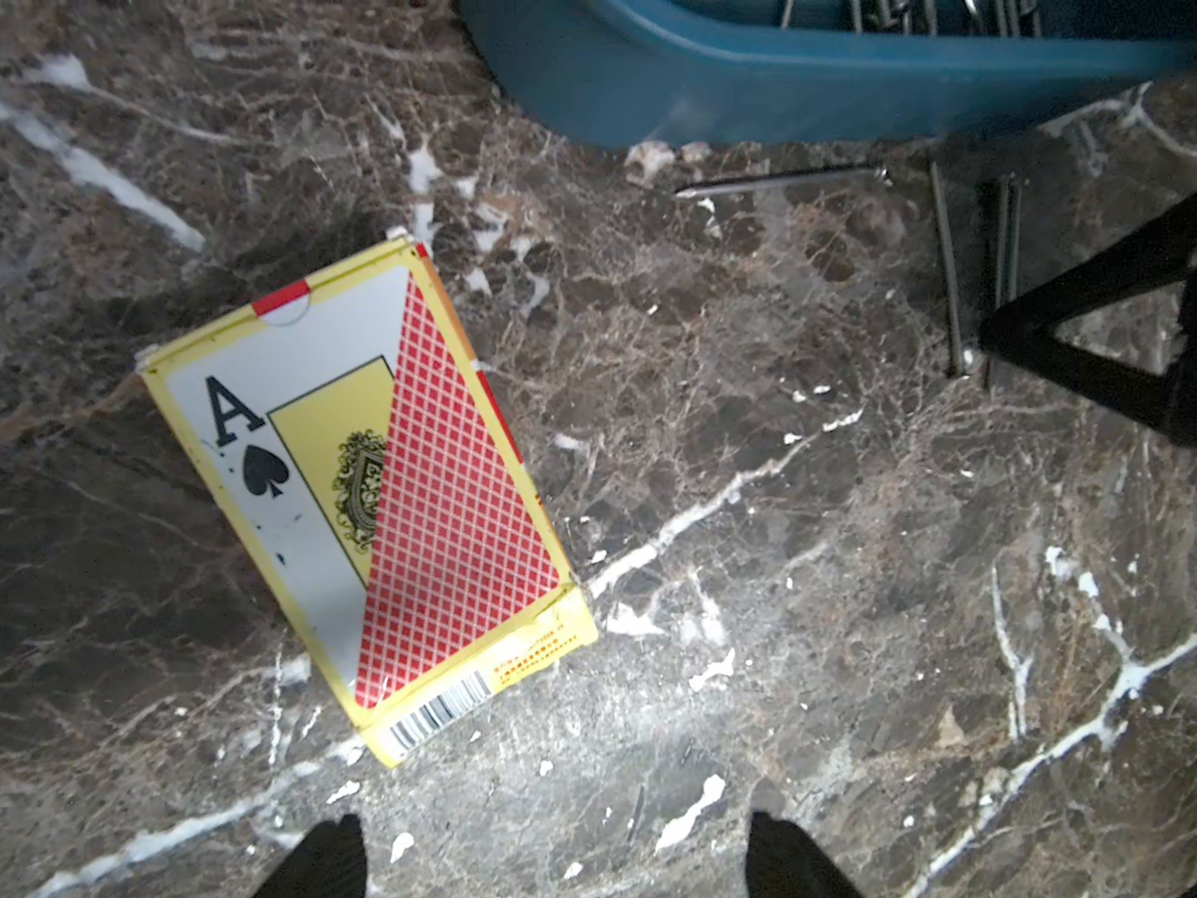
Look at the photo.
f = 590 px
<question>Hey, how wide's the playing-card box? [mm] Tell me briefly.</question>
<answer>To fit around the playing-card box, the fingers should spread 65 millimeters.</answer>
